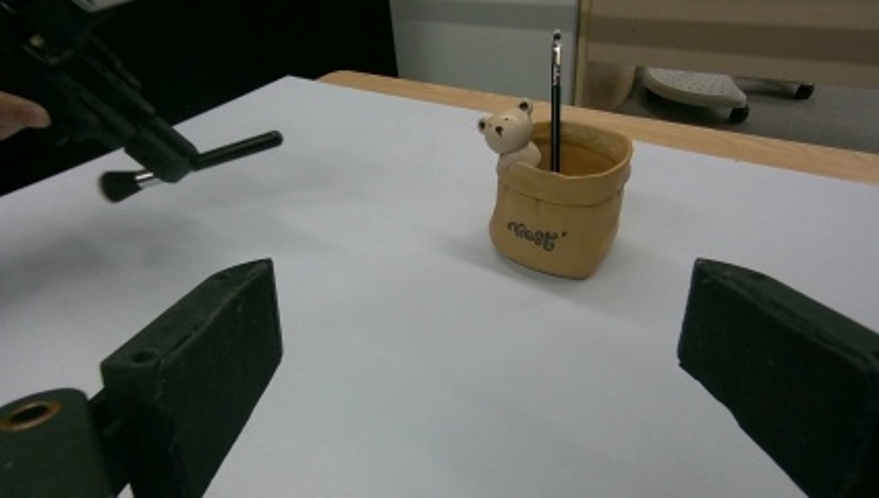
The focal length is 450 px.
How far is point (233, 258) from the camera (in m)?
0.34
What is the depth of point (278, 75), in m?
1.37
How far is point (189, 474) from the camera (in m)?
0.06
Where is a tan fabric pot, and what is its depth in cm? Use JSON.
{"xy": [554, 223], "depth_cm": 26.1}
